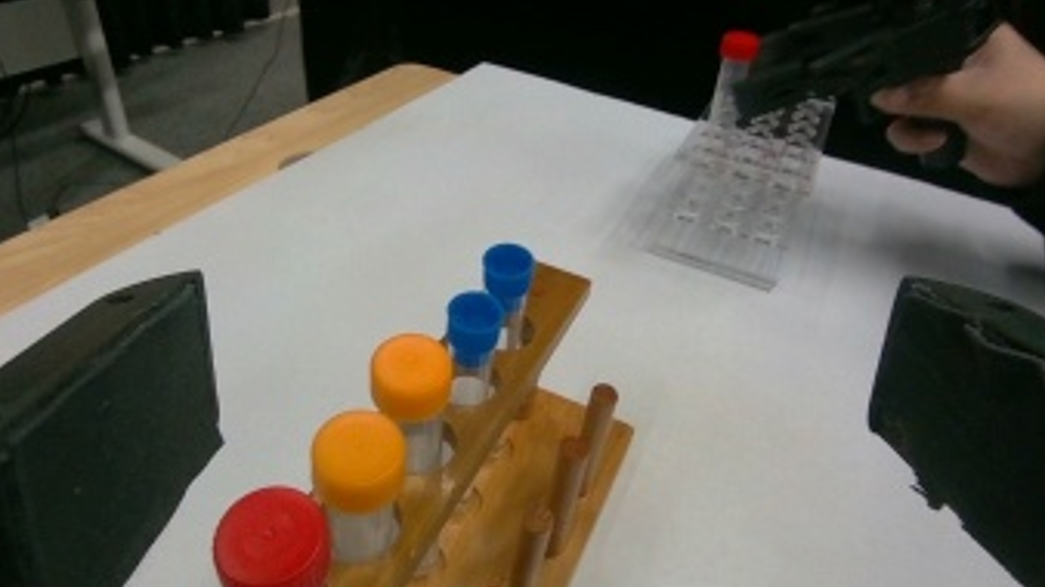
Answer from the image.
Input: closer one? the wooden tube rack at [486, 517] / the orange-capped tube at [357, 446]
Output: the orange-capped tube
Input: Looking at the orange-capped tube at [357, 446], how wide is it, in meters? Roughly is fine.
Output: 0.02 m
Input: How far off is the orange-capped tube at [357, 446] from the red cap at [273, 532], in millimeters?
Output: 27 mm
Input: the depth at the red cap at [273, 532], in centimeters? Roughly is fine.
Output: 12 cm
